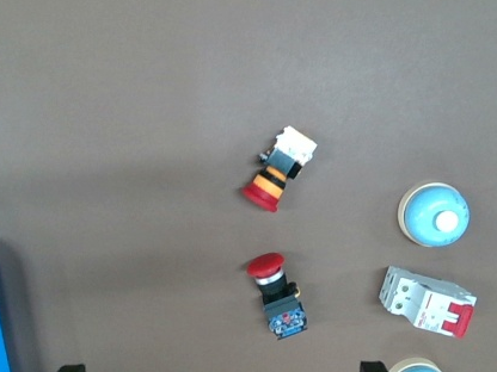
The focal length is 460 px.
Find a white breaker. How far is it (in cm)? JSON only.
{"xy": [437, 305], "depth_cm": 41.1}
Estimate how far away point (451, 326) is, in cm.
41.2
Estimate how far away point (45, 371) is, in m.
0.480
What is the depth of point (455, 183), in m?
0.457
